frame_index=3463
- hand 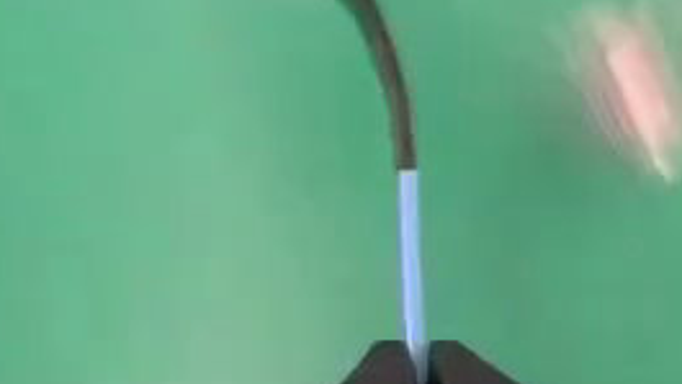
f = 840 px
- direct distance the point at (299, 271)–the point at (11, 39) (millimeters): 126
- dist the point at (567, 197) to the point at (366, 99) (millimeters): 63
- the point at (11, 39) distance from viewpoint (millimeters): 265
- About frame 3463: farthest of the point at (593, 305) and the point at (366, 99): point at (366, 99)
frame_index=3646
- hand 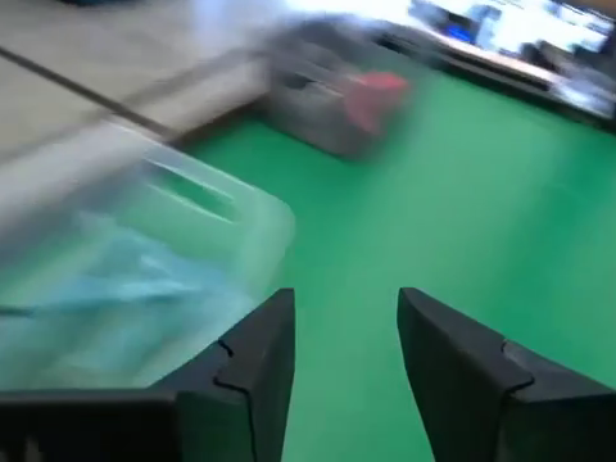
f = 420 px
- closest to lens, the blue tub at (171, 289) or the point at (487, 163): blue tub at (171, 289)
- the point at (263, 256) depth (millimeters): 306
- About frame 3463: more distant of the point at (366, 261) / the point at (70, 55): point at (70, 55)
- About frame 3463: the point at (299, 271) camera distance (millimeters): 214
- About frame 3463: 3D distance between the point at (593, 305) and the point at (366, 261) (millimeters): 57
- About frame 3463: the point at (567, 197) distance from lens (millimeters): 221
